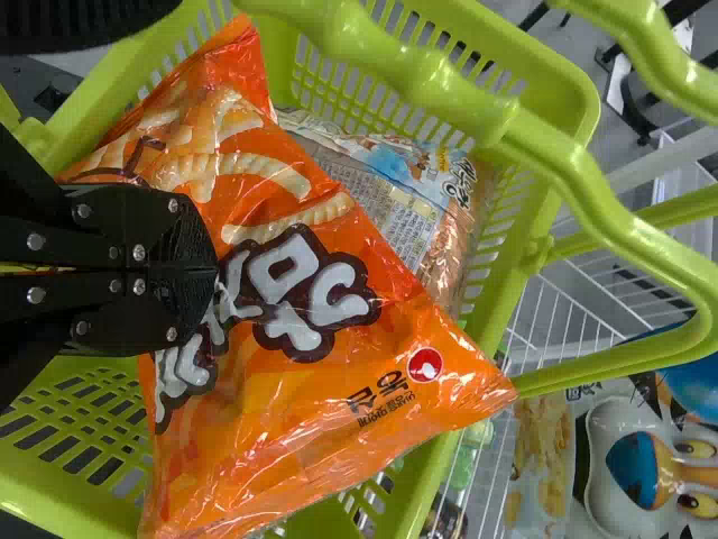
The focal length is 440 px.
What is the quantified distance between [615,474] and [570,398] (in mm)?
72

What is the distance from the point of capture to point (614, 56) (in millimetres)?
2105

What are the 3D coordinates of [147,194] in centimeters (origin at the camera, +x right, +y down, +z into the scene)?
(-6.4, -2.1, 12.9)

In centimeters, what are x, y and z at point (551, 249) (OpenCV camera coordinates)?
(9.9, -0.9, 23.4)

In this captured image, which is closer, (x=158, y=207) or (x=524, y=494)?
(x=158, y=207)

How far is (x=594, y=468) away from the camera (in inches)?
14.20

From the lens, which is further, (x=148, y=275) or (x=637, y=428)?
(x=637, y=428)

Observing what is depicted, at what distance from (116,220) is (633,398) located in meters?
0.405

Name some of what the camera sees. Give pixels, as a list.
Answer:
- orange snack bag [336, 392]

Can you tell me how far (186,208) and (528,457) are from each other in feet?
1.297

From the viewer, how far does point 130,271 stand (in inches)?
4.88

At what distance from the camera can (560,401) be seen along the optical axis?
1.342 feet

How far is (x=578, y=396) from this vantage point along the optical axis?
1.304ft

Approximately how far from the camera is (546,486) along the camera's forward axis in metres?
0.386

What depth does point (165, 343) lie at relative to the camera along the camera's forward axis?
13.8 centimetres

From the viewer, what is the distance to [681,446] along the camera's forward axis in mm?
332

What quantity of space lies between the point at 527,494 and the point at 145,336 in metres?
0.392

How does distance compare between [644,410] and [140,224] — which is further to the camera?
[644,410]
